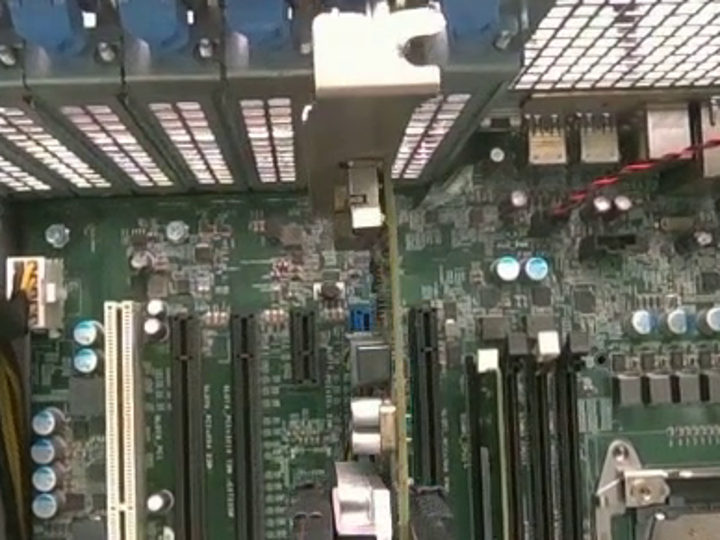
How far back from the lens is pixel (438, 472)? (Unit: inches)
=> 9.5 in.
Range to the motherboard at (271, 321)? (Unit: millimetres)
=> 249 mm.
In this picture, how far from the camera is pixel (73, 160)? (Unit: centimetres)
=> 20.7 cm.
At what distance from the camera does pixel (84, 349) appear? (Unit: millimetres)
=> 238 mm.
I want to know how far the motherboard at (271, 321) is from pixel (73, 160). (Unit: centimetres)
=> 8.3 cm.
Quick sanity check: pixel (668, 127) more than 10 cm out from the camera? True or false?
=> True.
